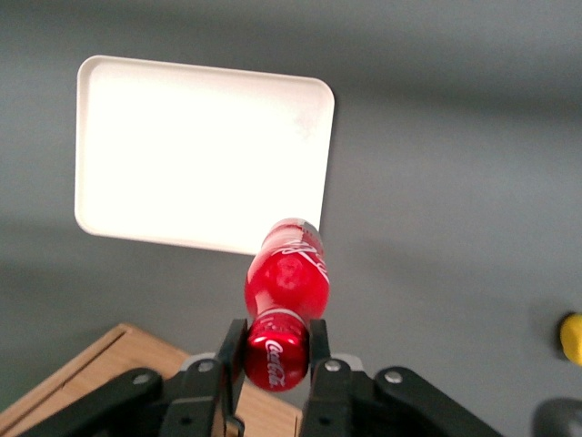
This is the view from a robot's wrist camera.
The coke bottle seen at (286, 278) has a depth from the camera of 18 cm.
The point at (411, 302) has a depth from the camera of 55 cm.
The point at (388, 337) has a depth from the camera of 56 cm.
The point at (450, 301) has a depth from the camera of 55 cm.
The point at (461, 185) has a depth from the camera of 52 cm.
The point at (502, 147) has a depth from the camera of 51 cm.
